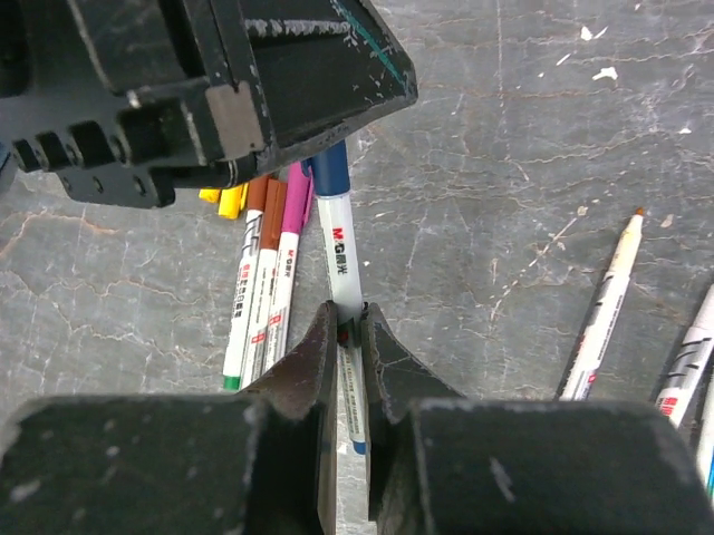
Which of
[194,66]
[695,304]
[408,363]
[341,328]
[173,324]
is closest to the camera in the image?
[194,66]

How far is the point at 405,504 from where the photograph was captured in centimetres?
3.9

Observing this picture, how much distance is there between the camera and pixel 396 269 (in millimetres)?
229

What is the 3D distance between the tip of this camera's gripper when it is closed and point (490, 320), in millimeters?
93

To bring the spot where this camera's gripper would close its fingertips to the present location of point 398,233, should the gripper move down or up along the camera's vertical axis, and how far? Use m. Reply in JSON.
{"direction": "up", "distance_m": 0.036}

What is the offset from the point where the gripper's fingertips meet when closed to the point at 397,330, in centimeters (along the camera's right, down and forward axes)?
(2.3, 1.5, 7.5)

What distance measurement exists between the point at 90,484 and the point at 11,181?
0.372 m

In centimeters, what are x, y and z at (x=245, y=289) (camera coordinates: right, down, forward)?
(-6.1, 1.1, 23.8)

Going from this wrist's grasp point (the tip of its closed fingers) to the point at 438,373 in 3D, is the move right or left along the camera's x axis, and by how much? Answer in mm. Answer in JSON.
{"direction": "right", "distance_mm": 42}

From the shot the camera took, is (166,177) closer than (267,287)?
Yes

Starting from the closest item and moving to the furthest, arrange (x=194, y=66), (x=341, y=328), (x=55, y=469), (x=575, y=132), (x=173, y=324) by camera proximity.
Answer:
(x=55, y=469) → (x=194, y=66) → (x=341, y=328) → (x=575, y=132) → (x=173, y=324)

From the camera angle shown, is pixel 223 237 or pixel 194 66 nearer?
pixel 194 66

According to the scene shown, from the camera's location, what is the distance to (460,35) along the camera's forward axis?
241mm

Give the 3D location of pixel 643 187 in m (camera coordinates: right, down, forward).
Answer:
(0.136, -0.039, 0.205)

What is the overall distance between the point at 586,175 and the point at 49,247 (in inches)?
13.10

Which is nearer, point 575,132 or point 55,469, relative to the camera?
point 55,469

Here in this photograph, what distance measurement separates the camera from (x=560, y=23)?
22.8 cm

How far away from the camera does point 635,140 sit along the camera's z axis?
0.209 m

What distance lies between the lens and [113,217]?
0.282 m

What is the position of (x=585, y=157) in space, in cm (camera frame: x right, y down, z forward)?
(11.3, -5.5, 21.4)

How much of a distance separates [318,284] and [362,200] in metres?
0.052

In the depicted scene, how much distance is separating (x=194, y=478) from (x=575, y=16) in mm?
276

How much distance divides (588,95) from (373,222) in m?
0.127

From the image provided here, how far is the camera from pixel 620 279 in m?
0.194

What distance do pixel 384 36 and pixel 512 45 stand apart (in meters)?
0.149

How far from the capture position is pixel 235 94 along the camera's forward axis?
2.65 inches

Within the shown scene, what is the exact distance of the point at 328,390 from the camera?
81 mm
